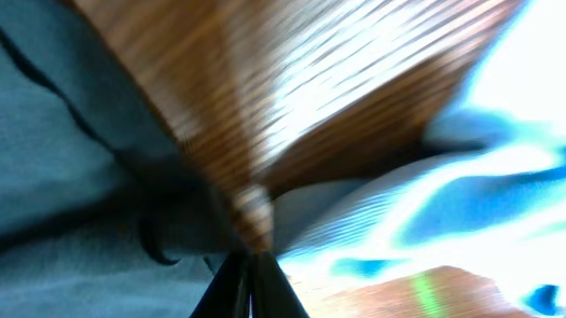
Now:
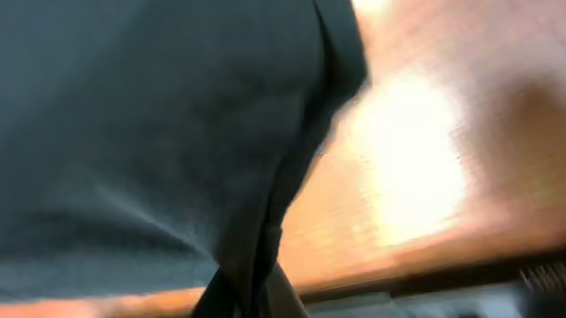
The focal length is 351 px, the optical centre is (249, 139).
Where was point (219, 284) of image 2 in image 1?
on the gripper
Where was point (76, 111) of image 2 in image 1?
out of view
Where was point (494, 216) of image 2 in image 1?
out of view
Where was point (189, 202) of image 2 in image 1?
out of view
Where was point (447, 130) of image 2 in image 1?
[360, 314]
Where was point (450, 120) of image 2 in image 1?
[363, 308]
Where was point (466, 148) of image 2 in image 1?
out of view
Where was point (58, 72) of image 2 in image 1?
out of view
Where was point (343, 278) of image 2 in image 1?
out of view
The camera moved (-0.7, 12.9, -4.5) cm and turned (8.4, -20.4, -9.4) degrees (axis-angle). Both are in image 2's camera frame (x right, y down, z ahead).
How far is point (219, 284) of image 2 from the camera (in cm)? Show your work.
Match in image 1: it moves with the camera, so can't triangulate
Depth by eye ≈ 7.0 cm
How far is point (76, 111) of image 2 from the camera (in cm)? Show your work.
Match in image 1: out of view, so can't triangulate
Depth by eye ≈ 27.3 cm
